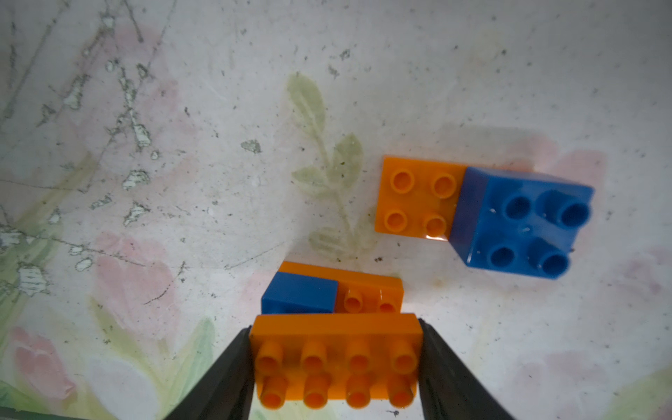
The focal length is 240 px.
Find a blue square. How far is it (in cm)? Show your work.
Location: (298, 295)
Edges: (264, 292), (336, 292)
Size in pixels = 336 - 264 = 72 px
True size ≈ 3.3 cm
Distance = focal length × true size / size in pixels = 240 × 3.3 / 72 = 11.0 cm
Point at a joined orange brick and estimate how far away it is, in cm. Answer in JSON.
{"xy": [419, 197], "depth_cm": 9.8}
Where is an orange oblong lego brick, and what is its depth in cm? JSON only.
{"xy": [334, 363], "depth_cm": 8.5}
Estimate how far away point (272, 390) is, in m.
0.08
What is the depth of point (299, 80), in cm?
10.2
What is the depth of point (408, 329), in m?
0.09
